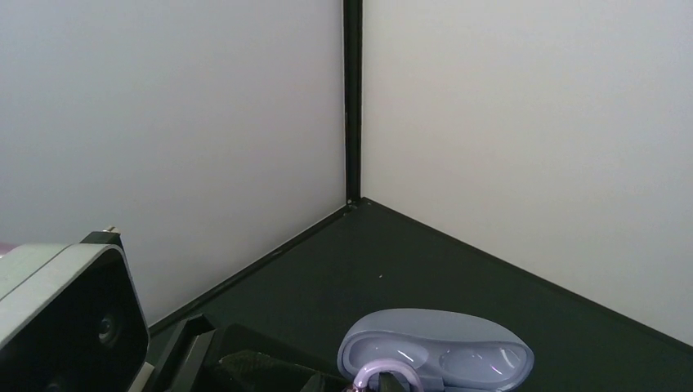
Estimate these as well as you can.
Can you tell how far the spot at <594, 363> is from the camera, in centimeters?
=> 51.7
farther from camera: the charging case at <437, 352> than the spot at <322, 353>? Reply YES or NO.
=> NO.
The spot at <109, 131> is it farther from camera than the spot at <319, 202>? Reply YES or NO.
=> NO.
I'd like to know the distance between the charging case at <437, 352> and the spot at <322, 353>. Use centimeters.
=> 47.3
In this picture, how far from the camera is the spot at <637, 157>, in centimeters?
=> 49.6
